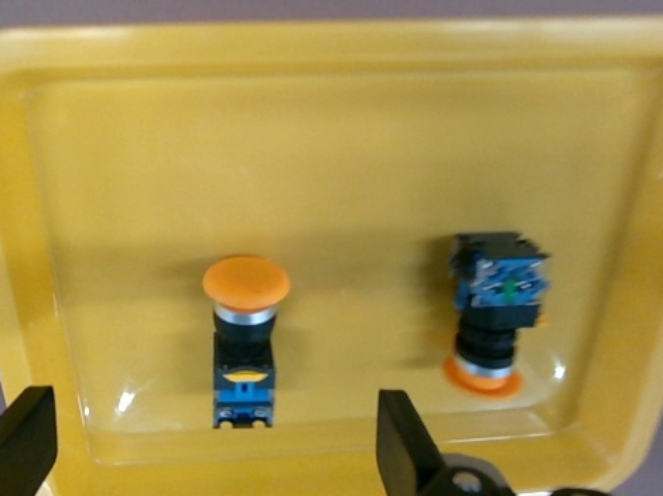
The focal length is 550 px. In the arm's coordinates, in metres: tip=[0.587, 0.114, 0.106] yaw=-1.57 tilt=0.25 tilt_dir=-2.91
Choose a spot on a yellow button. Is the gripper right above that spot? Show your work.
Yellow button: pixel (242, 283)
Spot straight below the gripper: (221, 258)
Gap right in the image ≈ 0.009 m
Gap up in the image ≈ -0.006 m
Image right, in the arm's axes = (cos(yaw), sin(yaw)) = (cos(-1.57), sin(-1.57)) = (0.001, -1.000)
Image up, in the arm's axes = (-sin(yaw), cos(yaw)) = (1.000, 0.001)
Move = gap right * image right + gap up * image up = 0.009 * (0.001, -1.000) + (-0.006) * (1.000, 0.001) = (-0.006, -0.009) m
Target = tip + move = (0.587, 0.114) + (-0.006, -0.009) = (0.581, 0.105) m
Length of the move = sqrt((-0.006)^2 + (-0.009)^2) = 0.011 m
Lined up (within 0.02 m)? 0.011 < 0.02, so yes
